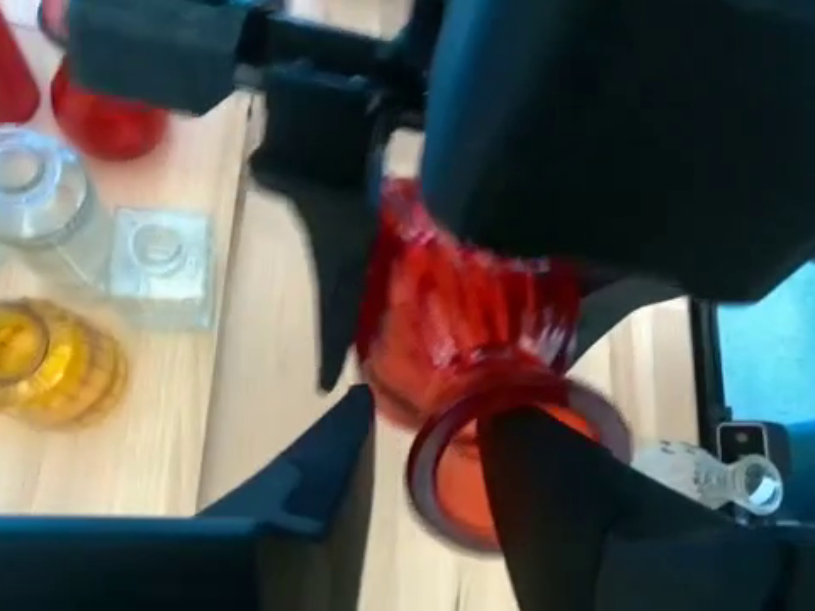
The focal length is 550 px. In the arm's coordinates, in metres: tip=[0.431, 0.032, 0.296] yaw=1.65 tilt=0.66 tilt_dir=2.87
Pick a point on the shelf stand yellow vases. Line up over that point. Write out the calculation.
Shelf stand yellow vases: at (28, 360)
Where the gripper would land: (423, 406)
Offset right in the image: about -0.121 m
Offset up in the image: about 0.031 m
Image right, in the arm's axes = (cos(yaw), sin(yaw)) = (cos(1.65), sin(1.65)) = (-0.079, 0.997)
Image up, in the arm's axes = (-sin(yaw), cos(yaw)) = (-0.997, -0.079)
Move = offset right * image right + offset up * image up = -0.121 * (-0.079, 0.997) + 0.031 * (-0.997, -0.079) = (-0.021, -0.123) m
Goal = tip + move = (0.431, 0.032) + (-0.021, -0.123) = (0.410, -0.091) m
Distance to move = sqrt((-0.021)^2 + (-0.123)^2) = 0.125 m
Lined up before moving (within 0.02 m)? 0.125 >= 0.02, so no
